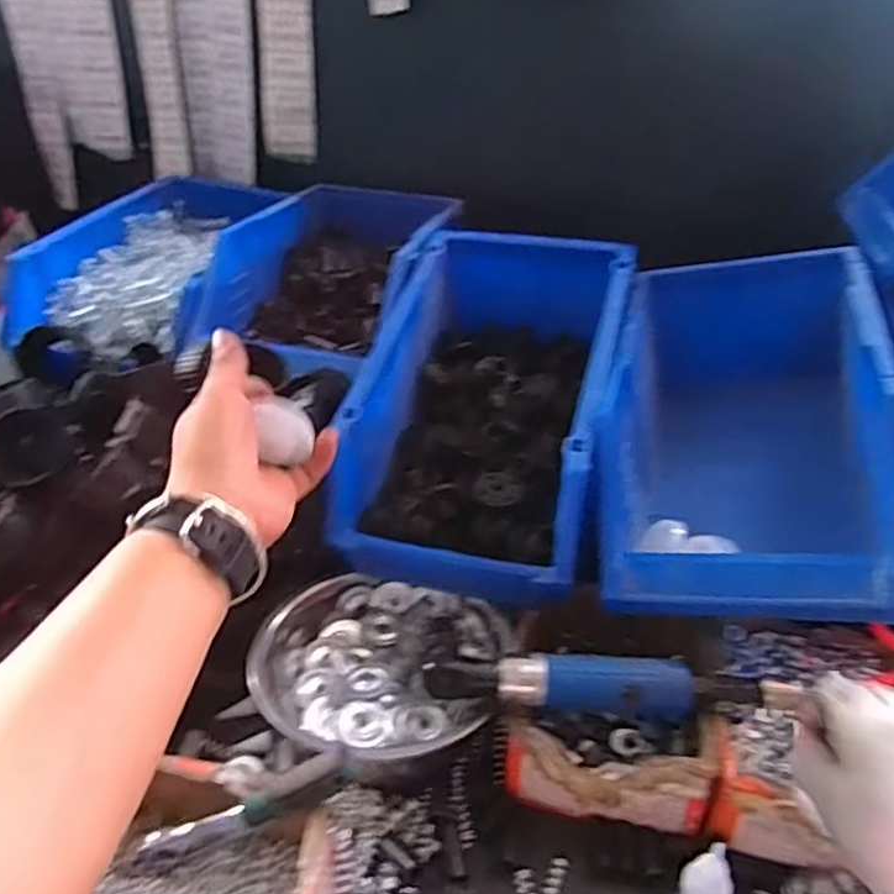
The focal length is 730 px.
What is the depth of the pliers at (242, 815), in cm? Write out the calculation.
Opposite edges: (133, 861), (343, 765)
Real span across the view ~ 13.5 cm
Apparent span = sqrt((343 - 133)**2 + (861 - 765)**2) = 231 px
Depth = focal length * real span / apparent span = 730 * 13.5 / 231 = 42.7 cm
